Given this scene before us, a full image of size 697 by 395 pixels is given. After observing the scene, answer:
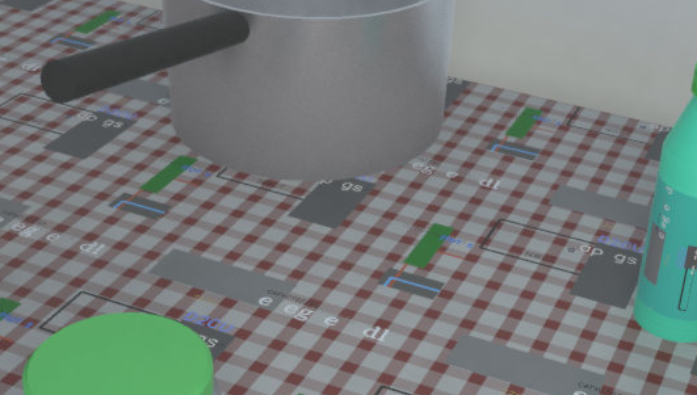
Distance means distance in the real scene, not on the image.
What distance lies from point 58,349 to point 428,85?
0.389m

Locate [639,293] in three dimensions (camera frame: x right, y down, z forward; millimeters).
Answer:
(162, 53, 683)

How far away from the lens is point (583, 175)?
83.2 centimetres

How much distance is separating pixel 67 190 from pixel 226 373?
0.212 m

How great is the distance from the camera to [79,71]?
0.622 meters

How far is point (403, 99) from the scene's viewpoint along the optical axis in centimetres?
80.8

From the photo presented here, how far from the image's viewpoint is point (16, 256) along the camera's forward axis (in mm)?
731

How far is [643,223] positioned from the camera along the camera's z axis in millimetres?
780

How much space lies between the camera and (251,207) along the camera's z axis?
784 mm

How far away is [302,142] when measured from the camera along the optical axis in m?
0.799

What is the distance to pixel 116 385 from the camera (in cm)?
48.2

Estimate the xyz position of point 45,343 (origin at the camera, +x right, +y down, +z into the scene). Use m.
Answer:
(-0.121, 0.058, 0.504)

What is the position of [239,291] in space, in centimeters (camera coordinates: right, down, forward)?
(-6.1, 5.3, 70.6)

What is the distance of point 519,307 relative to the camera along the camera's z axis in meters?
0.699
